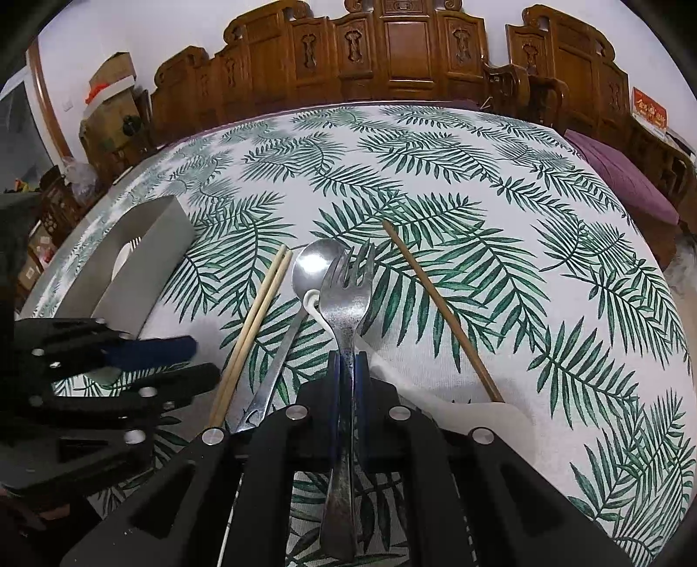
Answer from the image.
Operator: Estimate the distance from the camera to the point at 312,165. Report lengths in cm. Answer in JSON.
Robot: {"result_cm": 32.9}
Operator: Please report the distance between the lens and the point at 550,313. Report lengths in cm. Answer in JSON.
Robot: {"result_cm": 15.2}
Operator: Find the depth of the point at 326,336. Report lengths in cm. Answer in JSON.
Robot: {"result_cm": 17.0}
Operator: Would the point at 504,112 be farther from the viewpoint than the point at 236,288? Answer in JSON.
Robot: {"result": true}
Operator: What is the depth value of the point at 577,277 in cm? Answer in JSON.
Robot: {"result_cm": 16.4}
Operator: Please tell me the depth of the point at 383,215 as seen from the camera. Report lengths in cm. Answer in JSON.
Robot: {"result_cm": 23.8}
